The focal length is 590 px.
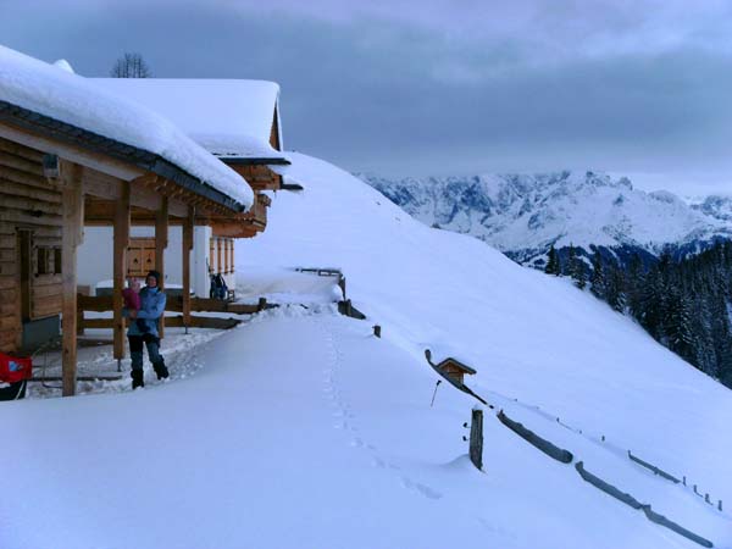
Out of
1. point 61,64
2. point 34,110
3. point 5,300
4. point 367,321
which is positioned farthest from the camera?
point 367,321

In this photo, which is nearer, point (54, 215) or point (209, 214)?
point (54, 215)

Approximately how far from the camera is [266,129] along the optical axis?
17.2m

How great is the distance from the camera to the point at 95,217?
1511cm

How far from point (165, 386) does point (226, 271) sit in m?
19.2

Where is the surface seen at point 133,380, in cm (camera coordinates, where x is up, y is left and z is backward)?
(-144, 318, -802)

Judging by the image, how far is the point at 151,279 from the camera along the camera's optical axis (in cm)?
847

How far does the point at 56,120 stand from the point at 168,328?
9.55 m

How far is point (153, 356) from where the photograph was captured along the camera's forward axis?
8477 mm

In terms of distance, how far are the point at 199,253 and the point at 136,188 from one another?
11539mm

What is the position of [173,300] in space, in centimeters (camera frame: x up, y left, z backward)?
(-61, 444, -1354)

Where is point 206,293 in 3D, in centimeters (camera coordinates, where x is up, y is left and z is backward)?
(-67, 566, -2083)

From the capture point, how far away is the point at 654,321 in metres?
74.7

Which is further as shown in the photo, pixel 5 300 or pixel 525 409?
pixel 525 409

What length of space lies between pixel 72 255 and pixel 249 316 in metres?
8.29

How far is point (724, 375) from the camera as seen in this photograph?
7406cm

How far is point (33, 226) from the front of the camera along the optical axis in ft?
37.0

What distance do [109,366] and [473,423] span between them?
6895 mm

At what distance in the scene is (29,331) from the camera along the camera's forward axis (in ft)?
37.9

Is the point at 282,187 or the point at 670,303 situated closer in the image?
the point at 282,187

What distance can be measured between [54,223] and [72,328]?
577 cm

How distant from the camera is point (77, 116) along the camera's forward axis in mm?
6469

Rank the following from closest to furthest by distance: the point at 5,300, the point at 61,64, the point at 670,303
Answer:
the point at 5,300, the point at 61,64, the point at 670,303
